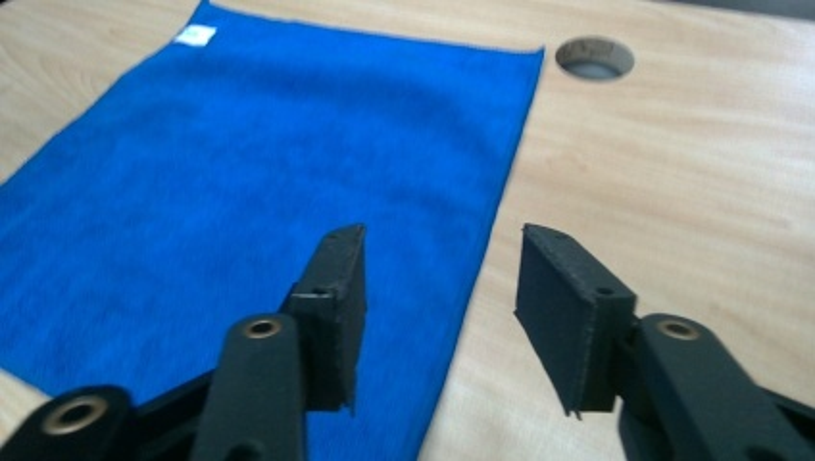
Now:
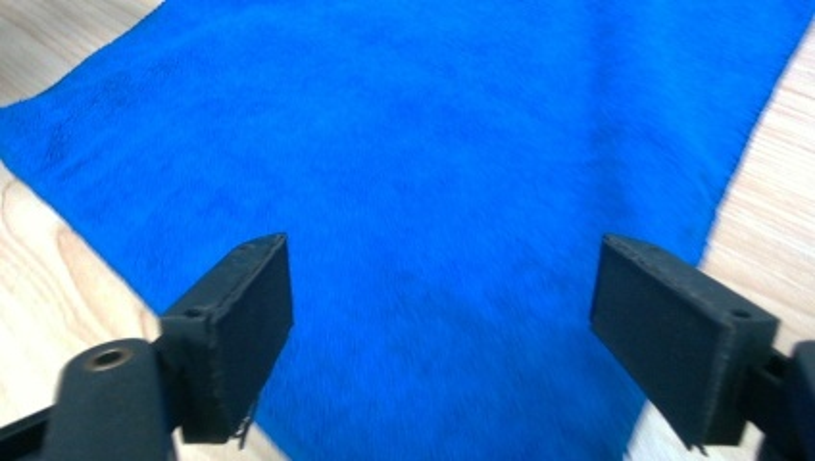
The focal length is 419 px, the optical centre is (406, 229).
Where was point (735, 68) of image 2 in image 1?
[456, 221]
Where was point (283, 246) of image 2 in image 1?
on the gripper
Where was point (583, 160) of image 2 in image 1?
hidden
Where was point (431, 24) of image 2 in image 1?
[214, 203]
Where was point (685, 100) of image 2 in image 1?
[413, 259]
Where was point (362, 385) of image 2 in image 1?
out of view
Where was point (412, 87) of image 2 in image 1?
[187, 274]
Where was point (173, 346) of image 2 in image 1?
on the gripper
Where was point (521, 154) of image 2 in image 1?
hidden
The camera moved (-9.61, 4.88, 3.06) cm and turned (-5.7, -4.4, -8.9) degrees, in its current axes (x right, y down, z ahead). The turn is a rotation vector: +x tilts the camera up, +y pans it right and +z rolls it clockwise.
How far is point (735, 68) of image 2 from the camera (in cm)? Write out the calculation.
Same point in image 1: (456, 221)
Lens distortion: small
Without the rotation = (456, 221) rotated by (5.7, 4.4, 8.9) degrees = (493, 189)
Disparity in x = 493 - 735 = -242 px
Pixels from centre = 493 - 406 = 87 px
Depth = (focal length * move right - pixels from centre * move ahead) / disparity = (419 * (-9.61) - 87 * 3.06) / (-242) = (-4026.59 - 266.22) / (-242) = -4292.81 / (-242) = 17.7 cm
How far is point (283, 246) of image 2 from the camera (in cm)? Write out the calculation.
Same point in image 1: it moves with the camera, so can't triangulate
Depth: about 9.2 cm
